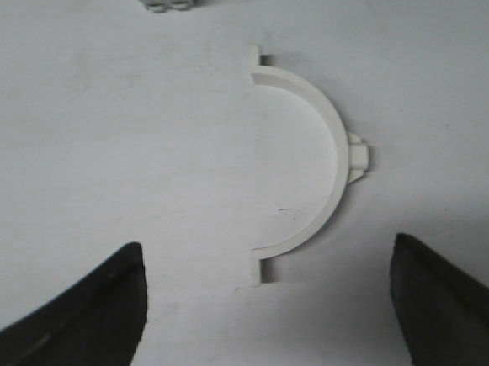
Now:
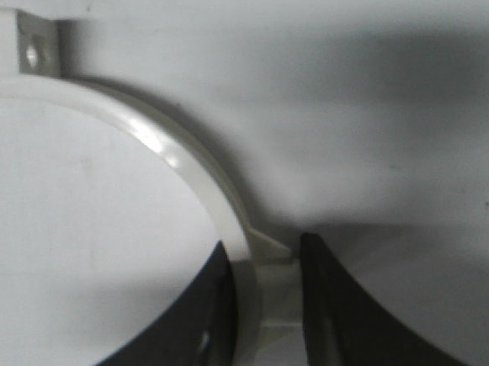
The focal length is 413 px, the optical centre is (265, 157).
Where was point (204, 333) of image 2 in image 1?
on the gripper
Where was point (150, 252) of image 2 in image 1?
[289, 150]
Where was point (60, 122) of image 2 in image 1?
[252, 95]
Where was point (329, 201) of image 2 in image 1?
[371, 128]
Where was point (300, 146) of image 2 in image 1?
[355, 104]
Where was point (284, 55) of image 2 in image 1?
[346, 67]
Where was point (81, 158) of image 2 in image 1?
[260, 110]
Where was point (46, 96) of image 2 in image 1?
[260, 72]
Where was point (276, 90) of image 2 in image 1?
[343, 81]
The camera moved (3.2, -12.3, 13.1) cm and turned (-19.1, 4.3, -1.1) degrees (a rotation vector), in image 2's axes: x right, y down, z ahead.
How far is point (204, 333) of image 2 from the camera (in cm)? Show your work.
In image 1: it moves with the camera, so can't triangulate
Estimated depth ≈ 7.2 cm
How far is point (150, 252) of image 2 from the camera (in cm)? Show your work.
In image 1: (289, 150)
Lens distortion: small
Corrected for the turn = (289, 150) rotated by (19.1, -4.3, 1.1) degrees = (260, 6)
Shift in y = 6 − 252 = -246 px
Pixels from centre = 6 − 157 = -151 px
Depth = (focal length × move down − pixels from centre × move ahead) / shift = (413 × (-12.3) − (-151) × 13.1) / (-246) = (-5079.9 − (-1978.1)) / (-246) = -3101.8 / (-246) = 12.6 cm
